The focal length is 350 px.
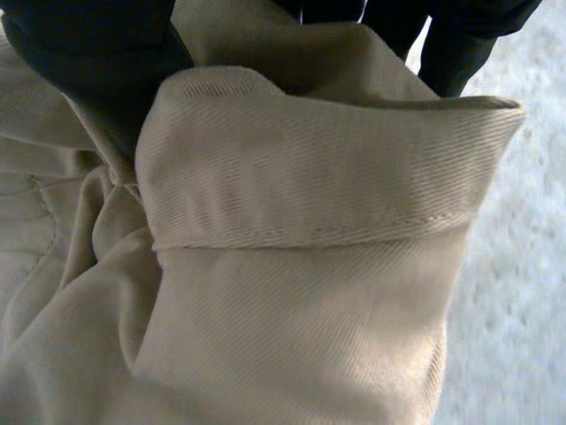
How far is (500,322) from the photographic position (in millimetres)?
464

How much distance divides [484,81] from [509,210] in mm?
249

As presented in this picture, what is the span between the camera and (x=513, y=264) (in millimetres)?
498

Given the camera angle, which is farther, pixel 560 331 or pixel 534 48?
pixel 534 48

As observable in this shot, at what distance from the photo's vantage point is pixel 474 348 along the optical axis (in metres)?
0.447

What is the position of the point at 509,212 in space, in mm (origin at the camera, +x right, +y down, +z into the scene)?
(352, 5, 529)

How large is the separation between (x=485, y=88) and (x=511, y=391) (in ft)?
1.597

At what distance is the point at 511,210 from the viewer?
0.532m

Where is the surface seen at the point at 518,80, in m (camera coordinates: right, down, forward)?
(0.441, -0.239, 0.637)

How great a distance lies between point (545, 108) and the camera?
620mm

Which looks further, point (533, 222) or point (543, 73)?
point (543, 73)

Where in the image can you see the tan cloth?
(300, 266)

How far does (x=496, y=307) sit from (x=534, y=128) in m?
0.336

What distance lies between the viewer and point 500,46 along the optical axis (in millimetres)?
664

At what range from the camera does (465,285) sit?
18.77 inches

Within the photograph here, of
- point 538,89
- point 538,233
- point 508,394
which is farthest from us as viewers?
point 538,89

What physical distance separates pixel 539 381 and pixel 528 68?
54.6 centimetres

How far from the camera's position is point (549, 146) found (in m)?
0.588
